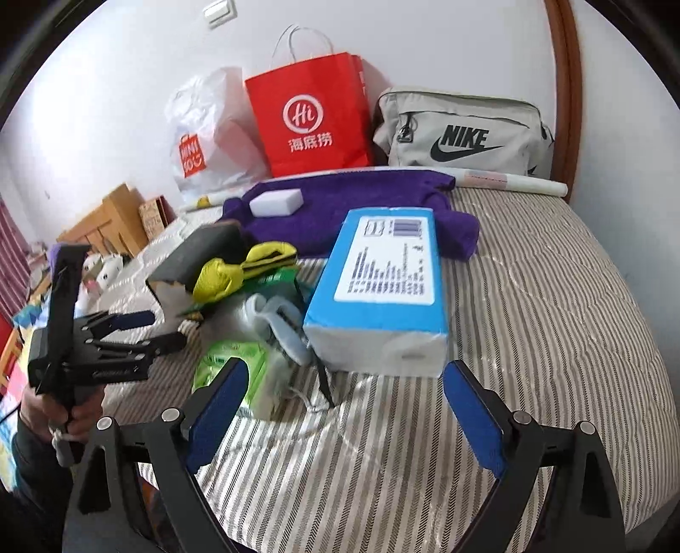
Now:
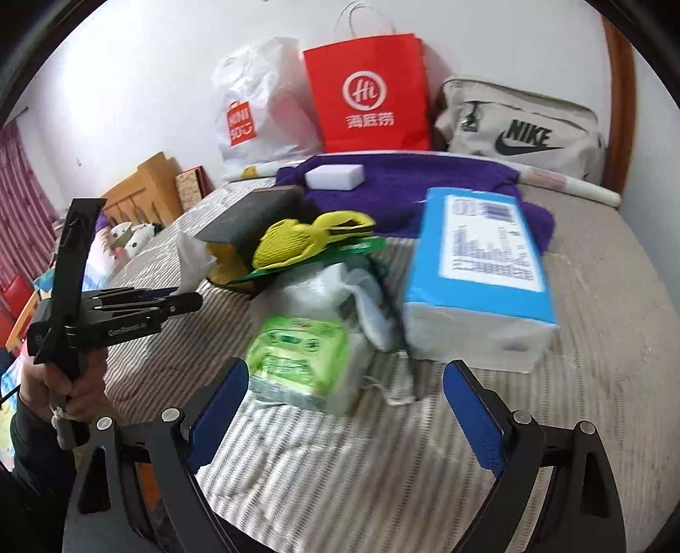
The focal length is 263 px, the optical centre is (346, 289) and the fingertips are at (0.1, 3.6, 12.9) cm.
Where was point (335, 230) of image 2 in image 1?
[254, 266]
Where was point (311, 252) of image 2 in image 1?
[233, 287]
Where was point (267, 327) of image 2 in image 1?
[208, 351]
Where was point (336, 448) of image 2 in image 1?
[268, 449]
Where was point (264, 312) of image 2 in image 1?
[209, 337]
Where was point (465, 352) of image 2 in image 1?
[368, 362]
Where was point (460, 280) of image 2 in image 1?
[351, 302]
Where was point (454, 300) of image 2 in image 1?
[344, 321]
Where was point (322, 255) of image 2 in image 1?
[244, 288]
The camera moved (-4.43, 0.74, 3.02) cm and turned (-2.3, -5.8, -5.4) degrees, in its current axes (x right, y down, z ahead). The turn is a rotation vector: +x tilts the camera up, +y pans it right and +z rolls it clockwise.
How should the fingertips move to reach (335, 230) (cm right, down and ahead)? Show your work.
Same point in image 1: (254, 266)
Lens distortion: too large to triangulate
Depth ≈ 17.6 cm
Right of the camera = (x − centre x) × depth / focal length = (335 − 346) × 17.6 / 263 = -0.7 cm
Down from the camera = (y − centre y) × depth / focal length = (230 − 289) × 17.6 / 263 = -3.9 cm
Offset = (right, down, depth) − fingertips = (-0.7, -3.9, 17.6) − (0.1, 3.6, 12.9) = (-0.8, -7.5, 4.7) cm
Between the fingers? no
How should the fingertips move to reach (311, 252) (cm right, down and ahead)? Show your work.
Same point in image 1: (233, 287)
Lens distortion: too large to triangulate
Depth ≈ 16.2 cm
Right of the camera = (x − centre x) × depth / focal length = (311 − 346) × 16.2 / 263 = -2.2 cm
Down from the camera = (y − centre y) × depth / focal length = (252 − 289) × 16.2 / 263 = -2.3 cm
Offset = (right, down, depth) − fingertips = (-2.2, -2.3, 16.2) − (0.1, 3.6, 12.9) = (-2.3, -5.9, 3.3) cm
Between the fingers? no
